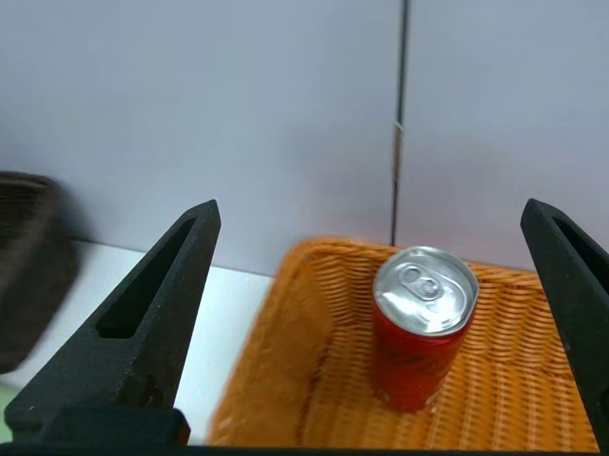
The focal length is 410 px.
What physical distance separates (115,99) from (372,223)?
0.210 metres

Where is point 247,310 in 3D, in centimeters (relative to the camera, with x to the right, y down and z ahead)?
(-5.6, 8.1, 40.8)

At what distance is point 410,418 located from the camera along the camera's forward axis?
0.313 m

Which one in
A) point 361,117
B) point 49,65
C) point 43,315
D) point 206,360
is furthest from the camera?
point 43,315

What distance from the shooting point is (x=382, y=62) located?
217 millimetres

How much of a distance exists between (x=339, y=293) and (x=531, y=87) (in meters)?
0.219

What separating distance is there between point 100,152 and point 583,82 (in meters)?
0.351

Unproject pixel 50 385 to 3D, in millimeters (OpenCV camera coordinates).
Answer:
(-40, 25, 68)

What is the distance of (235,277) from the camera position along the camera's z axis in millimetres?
437

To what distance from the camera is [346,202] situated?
0.312 meters

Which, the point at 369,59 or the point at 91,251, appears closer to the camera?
the point at 369,59

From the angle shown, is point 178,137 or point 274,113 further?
point 178,137

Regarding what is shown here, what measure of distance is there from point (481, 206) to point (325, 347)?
7.16 inches

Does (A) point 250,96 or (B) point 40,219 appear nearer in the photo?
(A) point 250,96

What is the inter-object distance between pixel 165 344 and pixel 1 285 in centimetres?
34.6

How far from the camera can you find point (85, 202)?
428mm

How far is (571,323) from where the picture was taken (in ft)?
0.290

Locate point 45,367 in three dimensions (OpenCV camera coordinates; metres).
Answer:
(-0.043, 0.023, 0.071)

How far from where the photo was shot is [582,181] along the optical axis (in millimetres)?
230

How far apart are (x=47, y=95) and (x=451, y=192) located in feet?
1.011

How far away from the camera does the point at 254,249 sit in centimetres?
40.2

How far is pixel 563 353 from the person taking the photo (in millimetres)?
307

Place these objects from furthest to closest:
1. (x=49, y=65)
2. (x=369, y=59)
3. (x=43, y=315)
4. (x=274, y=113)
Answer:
1. (x=43, y=315)
2. (x=49, y=65)
3. (x=274, y=113)
4. (x=369, y=59)
